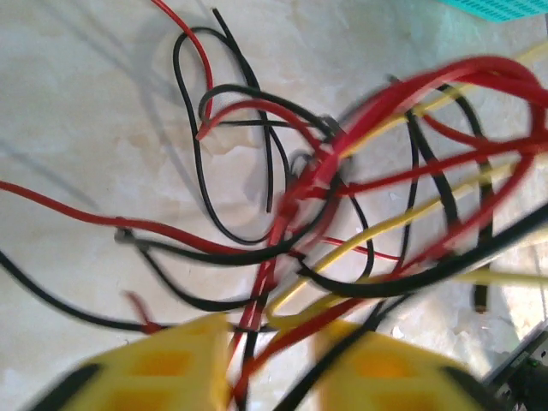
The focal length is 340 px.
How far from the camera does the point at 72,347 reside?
0.152 meters

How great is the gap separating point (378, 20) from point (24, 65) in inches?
10.46

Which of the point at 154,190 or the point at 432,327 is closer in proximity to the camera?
the point at 154,190

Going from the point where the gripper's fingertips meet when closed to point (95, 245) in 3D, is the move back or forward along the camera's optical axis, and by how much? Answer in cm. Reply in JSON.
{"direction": "forward", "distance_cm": 6.6}

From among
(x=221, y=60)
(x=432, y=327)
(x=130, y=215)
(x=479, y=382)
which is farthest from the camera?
(x=432, y=327)

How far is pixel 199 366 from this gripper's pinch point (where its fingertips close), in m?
0.033

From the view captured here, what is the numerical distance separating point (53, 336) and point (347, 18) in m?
0.286

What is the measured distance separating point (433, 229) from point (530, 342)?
26.0cm

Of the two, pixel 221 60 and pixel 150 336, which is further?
pixel 221 60

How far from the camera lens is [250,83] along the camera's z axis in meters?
0.212

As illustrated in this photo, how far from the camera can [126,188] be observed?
169 mm

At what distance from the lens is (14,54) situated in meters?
0.146

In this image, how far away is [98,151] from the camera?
162mm

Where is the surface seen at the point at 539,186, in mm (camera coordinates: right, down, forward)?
(386, -31, 473)

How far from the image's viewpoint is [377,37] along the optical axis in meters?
0.285

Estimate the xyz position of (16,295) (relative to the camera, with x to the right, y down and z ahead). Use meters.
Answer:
(-0.107, 0.037, 0.142)

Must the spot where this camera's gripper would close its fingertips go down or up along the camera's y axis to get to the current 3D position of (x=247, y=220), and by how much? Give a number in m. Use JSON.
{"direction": "up", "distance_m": 0.027}

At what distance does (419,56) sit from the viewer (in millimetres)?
319

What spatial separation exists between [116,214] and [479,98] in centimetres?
40.6

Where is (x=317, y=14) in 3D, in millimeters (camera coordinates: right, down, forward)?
(36, -144, 247)

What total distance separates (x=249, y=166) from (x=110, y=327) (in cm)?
11.6

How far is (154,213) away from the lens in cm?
17.6

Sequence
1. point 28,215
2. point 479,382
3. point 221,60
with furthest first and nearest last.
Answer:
point 221,60
point 28,215
point 479,382

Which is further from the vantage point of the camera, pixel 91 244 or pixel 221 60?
pixel 221 60

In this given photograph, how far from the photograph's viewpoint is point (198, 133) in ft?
0.628

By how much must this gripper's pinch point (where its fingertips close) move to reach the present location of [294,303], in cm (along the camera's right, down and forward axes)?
(1.7, 2.9, 12.9)

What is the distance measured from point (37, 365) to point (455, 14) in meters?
0.467
